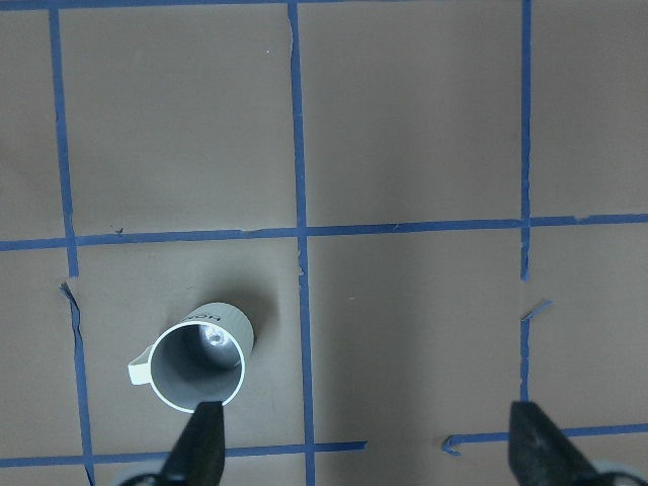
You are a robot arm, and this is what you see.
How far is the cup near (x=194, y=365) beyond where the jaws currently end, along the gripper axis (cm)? Close to 32.2 cm.
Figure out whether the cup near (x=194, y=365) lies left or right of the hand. Confirmed: left.
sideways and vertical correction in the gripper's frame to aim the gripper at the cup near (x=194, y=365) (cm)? Move the gripper 15.3 cm to the left and 10.6 cm down.
